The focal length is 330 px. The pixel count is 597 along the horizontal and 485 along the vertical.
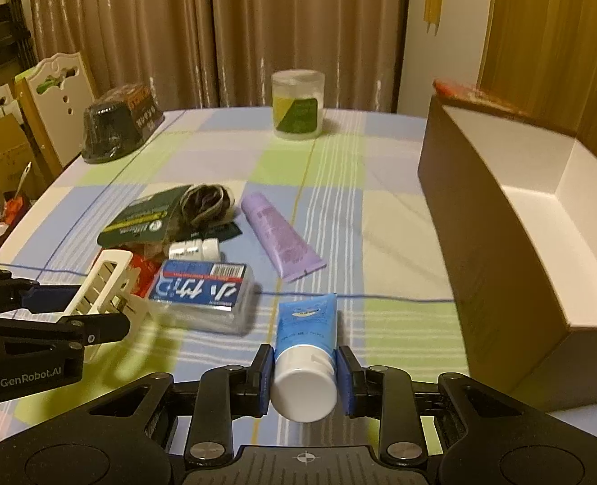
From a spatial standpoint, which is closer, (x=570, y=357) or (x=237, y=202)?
(x=570, y=357)

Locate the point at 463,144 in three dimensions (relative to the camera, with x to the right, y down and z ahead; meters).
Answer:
(0.147, -0.091, 0.269)

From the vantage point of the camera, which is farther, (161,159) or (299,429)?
(161,159)

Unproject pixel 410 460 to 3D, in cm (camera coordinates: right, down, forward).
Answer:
(2.1, 4.0, 5.1)

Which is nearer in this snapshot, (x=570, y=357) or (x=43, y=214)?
(x=570, y=357)

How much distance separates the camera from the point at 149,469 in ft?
0.148

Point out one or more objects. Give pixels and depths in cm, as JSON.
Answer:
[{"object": "blue tube", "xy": [307, 344], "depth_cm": 12.8}, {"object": "open brown box", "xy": [509, 250], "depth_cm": 18.2}]

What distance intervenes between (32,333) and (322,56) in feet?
4.878

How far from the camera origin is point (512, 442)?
0.049 m

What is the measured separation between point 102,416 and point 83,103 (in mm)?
1361

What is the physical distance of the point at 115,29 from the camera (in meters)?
1.187

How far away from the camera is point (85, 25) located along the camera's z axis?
1180mm

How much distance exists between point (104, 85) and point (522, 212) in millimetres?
1795

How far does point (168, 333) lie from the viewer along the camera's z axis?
0.842 feet

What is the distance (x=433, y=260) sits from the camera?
31.8 centimetres

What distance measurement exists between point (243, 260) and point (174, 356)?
0.378ft

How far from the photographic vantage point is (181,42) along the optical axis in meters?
1.286

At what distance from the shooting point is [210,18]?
46.78 inches
